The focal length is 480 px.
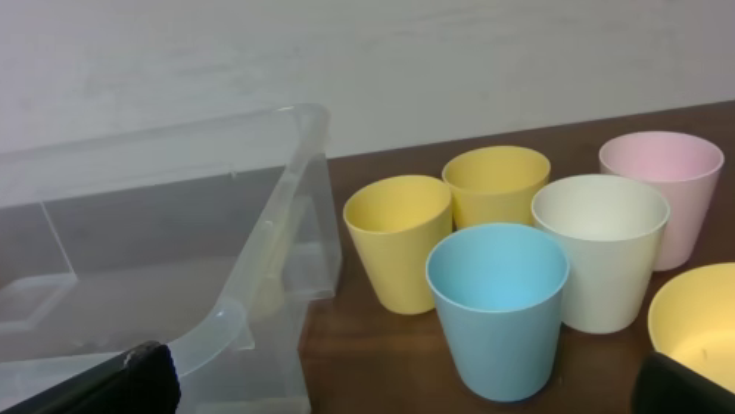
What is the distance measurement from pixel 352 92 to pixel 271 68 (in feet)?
0.322

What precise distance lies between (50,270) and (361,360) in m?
0.360

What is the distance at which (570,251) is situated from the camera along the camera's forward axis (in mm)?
259

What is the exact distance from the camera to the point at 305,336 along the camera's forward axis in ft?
1.155

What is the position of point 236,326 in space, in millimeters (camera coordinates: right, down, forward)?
(-47, 44, 177)

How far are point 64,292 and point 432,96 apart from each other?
43.8cm

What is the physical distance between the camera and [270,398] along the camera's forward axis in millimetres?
230

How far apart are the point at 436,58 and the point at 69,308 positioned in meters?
0.448

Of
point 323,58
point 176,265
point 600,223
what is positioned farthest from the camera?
point 323,58

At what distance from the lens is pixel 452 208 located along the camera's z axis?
1.101 feet

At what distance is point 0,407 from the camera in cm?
17.6

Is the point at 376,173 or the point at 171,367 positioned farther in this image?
the point at 376,173

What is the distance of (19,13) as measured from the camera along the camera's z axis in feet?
1.878

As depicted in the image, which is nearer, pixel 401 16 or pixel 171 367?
pixel 171 367

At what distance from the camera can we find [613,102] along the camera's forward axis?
1.832 ft

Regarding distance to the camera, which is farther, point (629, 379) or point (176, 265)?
point (176, 265)

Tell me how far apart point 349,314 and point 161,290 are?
18.6 centimetres

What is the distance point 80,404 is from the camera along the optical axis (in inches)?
2.83

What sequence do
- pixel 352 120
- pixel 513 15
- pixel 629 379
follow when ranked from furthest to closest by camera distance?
pixel 352 120, pixel 513 15, pixel 629 379

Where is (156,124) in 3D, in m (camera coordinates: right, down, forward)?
(-0.265, -0.104, 0.621)

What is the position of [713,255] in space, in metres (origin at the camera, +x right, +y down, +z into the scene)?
(0.254, 0.036, 0.331)

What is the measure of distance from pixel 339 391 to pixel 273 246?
0.130 metres

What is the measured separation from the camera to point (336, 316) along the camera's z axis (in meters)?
0.364
